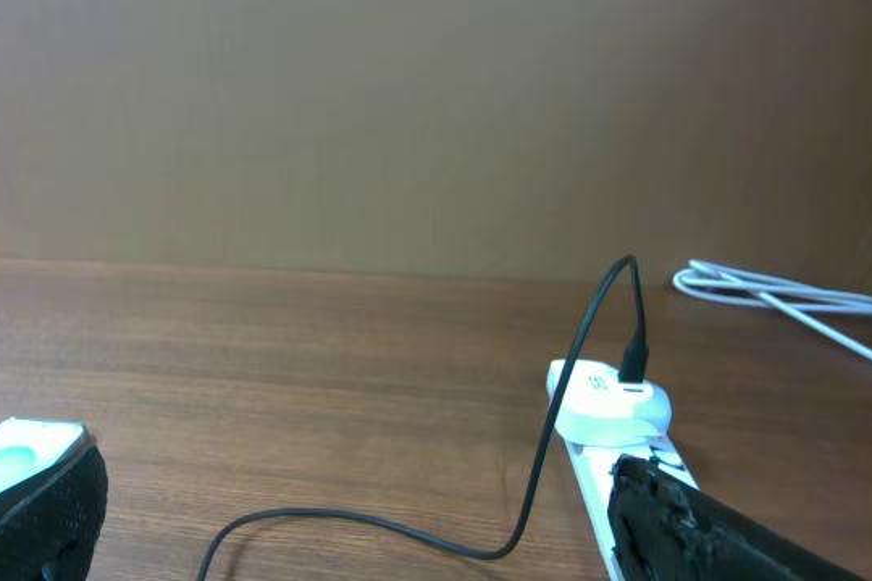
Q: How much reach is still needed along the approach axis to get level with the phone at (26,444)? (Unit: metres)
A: 0.205 metres
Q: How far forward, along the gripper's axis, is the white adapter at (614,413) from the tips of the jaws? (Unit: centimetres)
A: 19.1 centimetres
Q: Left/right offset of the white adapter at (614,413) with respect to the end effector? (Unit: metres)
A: Right by 0.156 metres
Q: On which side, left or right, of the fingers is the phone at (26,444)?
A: Left
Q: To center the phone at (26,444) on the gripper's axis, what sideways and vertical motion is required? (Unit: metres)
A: Left by 0.228 metres, then down by 0.172 metres
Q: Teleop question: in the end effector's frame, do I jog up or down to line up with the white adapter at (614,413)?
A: Down
